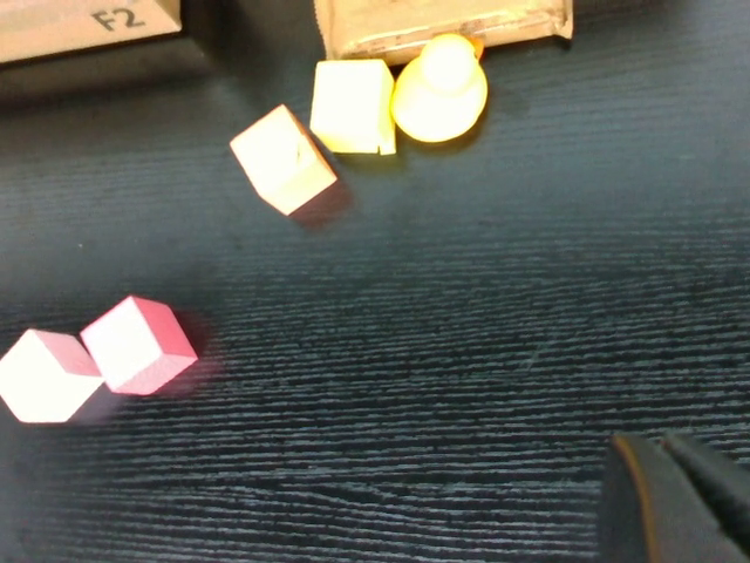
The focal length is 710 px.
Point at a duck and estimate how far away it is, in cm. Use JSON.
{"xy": [438, 100], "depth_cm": 35.9}
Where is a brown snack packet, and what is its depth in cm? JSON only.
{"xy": [389, 29], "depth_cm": 37.2}
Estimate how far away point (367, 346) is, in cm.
37.3
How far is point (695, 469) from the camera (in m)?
0.10
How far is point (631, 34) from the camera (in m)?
0.37
